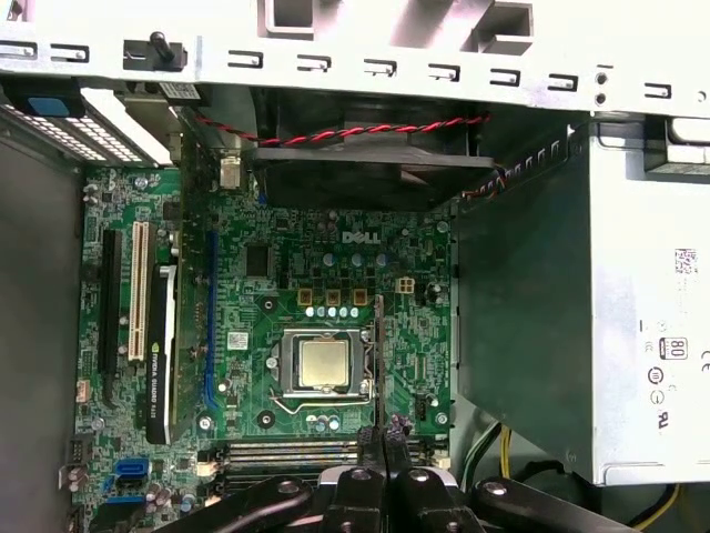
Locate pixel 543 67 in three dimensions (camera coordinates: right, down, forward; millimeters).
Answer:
(66, -72, 153)

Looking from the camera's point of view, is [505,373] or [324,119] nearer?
[324,119]

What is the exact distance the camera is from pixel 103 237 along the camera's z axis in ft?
0.913

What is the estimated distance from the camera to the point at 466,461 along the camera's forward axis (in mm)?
300

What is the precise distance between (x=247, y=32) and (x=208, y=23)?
0.029 metres

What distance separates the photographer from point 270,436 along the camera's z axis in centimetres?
28.8

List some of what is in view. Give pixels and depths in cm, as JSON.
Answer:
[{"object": "green motherboard", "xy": [333, 267], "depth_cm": 29.9}, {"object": "black slot rails", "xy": [277, 452], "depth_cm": 28.7}, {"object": "processor socket", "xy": [321, 363], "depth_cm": 28.9}]

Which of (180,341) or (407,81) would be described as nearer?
(407,81)

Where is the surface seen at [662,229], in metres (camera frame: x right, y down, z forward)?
(0.122, -0.017, 0.172)

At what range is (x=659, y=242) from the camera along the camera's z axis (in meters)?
0.171

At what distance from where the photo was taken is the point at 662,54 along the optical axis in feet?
1.140

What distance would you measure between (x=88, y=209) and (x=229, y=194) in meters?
0.090

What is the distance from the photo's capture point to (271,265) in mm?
294

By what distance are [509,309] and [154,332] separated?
0.604 feet

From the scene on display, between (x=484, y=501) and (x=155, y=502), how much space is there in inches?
9.79

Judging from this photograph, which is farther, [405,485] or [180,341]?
[180,341]

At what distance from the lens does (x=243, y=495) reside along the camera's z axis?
10.5cm

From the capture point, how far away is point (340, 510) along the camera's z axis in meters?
0.093
